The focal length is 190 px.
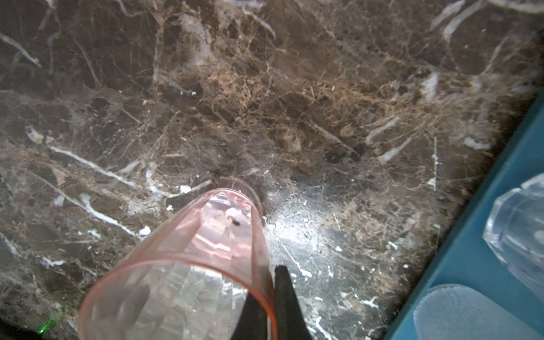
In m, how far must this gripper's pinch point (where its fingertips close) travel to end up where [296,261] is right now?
0.069

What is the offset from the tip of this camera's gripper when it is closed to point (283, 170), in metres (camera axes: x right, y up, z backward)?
(0.009, 0.050, -0.046)

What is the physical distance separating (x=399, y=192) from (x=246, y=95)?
0.124 m

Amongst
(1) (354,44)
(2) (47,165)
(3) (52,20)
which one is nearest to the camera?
(1) (354,44)

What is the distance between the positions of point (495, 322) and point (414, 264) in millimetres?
44

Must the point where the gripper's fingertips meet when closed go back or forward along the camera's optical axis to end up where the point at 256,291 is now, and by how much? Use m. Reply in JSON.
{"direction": "back", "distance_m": 0.023}

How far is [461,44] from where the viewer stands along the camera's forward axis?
0.362ft

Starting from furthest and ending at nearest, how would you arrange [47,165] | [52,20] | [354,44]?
[47,165]
[52,20]
[354,44]

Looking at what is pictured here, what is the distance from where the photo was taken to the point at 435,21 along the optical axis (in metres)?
0.110

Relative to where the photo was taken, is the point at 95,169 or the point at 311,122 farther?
the point at 95,169

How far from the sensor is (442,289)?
0.138 meters

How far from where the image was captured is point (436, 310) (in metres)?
0.131

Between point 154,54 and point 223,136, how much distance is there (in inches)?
2.79

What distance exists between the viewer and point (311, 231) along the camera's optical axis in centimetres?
15.0

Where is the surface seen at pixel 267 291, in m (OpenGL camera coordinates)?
(-0.002, -0.045, -0.076)

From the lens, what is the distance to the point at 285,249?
157 millimetres

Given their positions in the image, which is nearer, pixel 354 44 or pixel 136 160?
pixel 354 44

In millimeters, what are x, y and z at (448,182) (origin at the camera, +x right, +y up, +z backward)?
(120, -8, -129)

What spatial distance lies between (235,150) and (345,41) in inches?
3.84

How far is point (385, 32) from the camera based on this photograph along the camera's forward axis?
0.114m

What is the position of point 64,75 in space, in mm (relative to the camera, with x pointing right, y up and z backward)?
(-159, 67, -147)

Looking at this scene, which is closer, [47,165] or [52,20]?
[52,20]

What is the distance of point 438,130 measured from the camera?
0.401 ft

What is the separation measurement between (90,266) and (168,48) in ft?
0.688

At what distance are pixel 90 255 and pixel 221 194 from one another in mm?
157

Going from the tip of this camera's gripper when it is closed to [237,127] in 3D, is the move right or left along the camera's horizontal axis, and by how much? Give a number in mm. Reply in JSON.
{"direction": "left", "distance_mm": 25}

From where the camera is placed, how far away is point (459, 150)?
12.3cm
